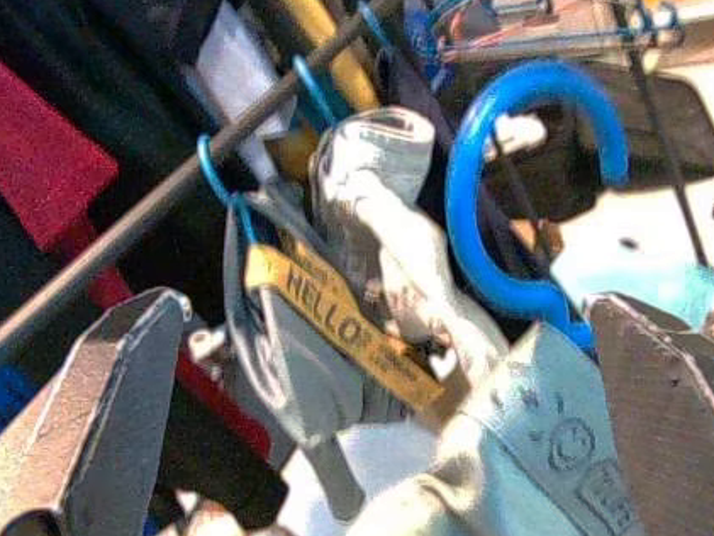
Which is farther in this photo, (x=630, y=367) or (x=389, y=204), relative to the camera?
(x=389, y=204)

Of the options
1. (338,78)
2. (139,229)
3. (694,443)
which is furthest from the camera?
(338,78)

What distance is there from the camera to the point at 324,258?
0.550 m

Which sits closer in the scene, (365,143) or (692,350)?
(692,350)

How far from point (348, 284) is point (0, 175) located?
27.0 centimetres

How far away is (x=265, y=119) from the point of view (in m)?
0.509

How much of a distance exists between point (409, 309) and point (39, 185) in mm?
294

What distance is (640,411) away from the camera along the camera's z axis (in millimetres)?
96

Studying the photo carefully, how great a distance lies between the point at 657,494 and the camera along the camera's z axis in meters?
0.092

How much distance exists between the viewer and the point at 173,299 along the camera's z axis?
0.338 feet

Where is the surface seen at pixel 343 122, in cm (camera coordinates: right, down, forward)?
(-1.2, -12.2, 57.2)

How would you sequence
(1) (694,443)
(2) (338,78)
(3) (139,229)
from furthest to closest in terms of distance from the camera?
(2) (338,78) > (3) (139,229) > (1) (694,443)

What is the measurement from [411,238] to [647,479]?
1.400 ft

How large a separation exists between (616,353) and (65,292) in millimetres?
365

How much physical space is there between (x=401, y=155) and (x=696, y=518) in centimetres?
48.3

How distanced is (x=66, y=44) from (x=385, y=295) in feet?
1.060

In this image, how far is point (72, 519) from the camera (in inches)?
2.69

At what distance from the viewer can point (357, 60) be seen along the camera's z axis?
63.2cm

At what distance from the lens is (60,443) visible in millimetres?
72

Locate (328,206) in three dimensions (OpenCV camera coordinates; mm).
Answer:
(-24, -52, 571)

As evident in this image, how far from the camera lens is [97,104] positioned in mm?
544

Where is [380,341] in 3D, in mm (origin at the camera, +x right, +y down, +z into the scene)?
(18, 58, 550)

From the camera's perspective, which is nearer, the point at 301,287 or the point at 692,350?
the point at 692,350
